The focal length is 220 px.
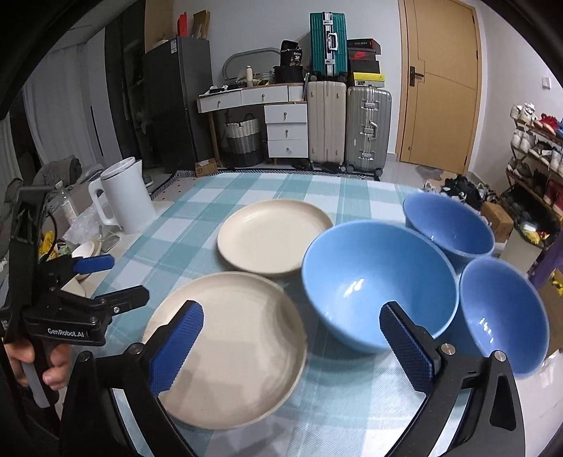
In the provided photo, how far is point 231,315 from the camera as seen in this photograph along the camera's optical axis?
277 mm

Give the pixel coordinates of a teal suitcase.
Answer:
(328,44)

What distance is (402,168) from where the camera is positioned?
200.9 cm

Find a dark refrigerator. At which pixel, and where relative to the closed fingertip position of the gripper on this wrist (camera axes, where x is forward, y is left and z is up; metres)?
[176, 102], offset (1.556, 1.225, 1.532)

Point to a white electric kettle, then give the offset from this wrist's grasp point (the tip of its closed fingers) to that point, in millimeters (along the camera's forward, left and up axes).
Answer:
(125, 199), offset (422, 556, 183)

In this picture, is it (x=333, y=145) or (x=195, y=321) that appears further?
(x=333, y=145)

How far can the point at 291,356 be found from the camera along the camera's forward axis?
0.739 feet

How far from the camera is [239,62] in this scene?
1719 mm

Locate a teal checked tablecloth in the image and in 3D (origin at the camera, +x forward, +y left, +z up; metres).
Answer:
[246, 186], at (0.594, 0.128, 0.161)

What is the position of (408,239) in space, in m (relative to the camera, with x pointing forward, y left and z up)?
(0.265, -0.160, 0.004)

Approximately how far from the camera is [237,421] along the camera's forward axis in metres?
0.164

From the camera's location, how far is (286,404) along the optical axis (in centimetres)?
19.4

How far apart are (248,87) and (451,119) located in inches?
87.61

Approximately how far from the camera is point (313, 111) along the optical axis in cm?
158.5

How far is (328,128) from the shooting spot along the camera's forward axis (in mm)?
1661

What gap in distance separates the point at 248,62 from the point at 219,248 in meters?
2.421

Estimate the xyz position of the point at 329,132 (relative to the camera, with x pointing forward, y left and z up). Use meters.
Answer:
(1.680, -0.327, 0.962)

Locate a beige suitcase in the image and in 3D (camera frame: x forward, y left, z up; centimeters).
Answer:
(326,123), at (163.1, -29.6, 102.5)

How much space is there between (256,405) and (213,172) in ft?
7.256

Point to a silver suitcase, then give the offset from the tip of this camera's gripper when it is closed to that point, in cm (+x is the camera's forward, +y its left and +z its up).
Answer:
[368, 128], offset (142.7, -64.7, 100.2)

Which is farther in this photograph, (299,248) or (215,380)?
(299,248)

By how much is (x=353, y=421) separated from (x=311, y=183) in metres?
0.554
